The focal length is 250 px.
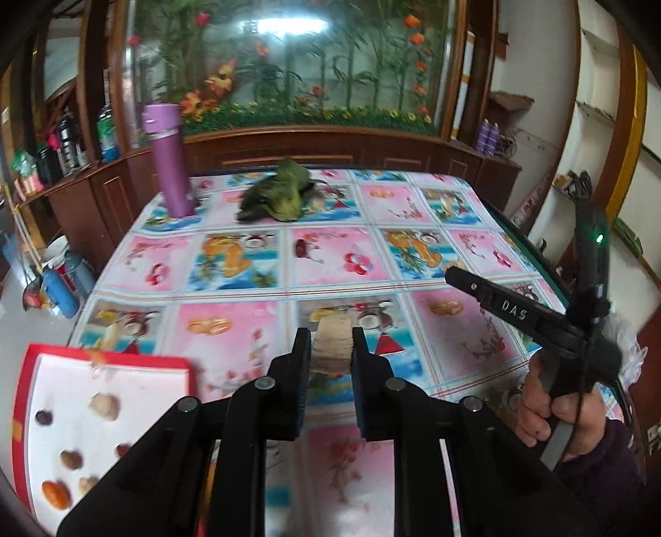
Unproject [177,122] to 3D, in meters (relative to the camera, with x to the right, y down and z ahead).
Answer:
(-0.251, -0.250, 0.315)

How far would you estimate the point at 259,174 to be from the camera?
1.792ft

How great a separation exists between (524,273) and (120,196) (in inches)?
65.32

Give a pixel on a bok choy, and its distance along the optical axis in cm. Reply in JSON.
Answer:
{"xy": [281, 194], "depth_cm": 37.2}

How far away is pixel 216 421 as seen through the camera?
0.064 meters

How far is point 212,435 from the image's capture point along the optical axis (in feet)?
0.207

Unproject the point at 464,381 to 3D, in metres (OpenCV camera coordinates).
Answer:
(0.146, 0.116, 0.225)

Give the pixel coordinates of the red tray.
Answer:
(25,397)

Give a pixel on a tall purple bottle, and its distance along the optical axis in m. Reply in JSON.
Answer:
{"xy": [170, 161], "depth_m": 0.345}

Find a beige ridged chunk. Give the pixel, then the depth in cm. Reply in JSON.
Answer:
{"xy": [333, 351], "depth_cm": 11.0}

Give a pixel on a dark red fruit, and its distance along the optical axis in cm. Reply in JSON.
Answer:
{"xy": [300, 249], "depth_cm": 35.4}

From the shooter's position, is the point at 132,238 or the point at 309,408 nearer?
the point at 309,408

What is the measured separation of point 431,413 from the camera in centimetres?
6.4

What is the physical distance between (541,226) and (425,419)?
1526 millimetres

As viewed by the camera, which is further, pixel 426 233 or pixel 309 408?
pixel 426 233

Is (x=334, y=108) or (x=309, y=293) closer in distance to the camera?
(x=309, y=293)

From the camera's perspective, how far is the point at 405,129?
3.921 ft

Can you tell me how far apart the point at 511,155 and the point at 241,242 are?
1.776 meters

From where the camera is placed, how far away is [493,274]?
0.357 metres

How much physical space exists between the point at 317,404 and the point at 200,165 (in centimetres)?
124.4

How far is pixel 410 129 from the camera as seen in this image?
1.194m

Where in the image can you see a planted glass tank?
[289, 66]

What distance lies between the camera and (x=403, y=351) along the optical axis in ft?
0.831
